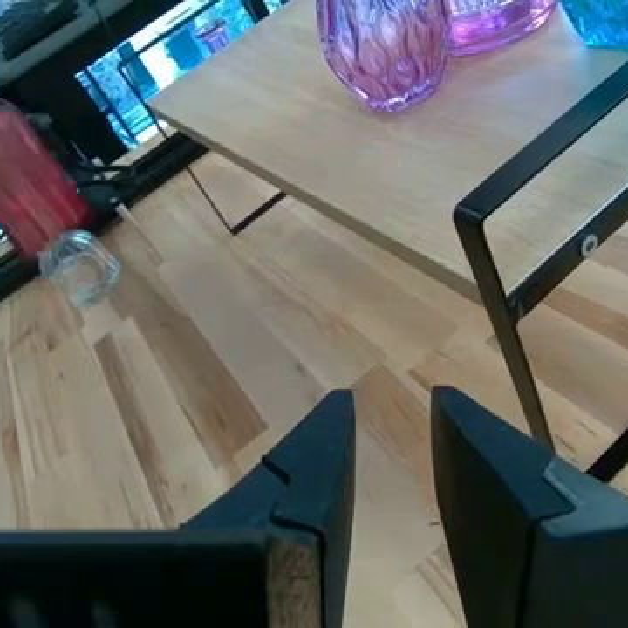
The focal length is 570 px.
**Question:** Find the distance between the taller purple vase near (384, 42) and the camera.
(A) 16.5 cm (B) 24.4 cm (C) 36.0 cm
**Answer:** B

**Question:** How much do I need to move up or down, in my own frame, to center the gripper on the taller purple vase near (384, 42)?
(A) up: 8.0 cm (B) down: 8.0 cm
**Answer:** A

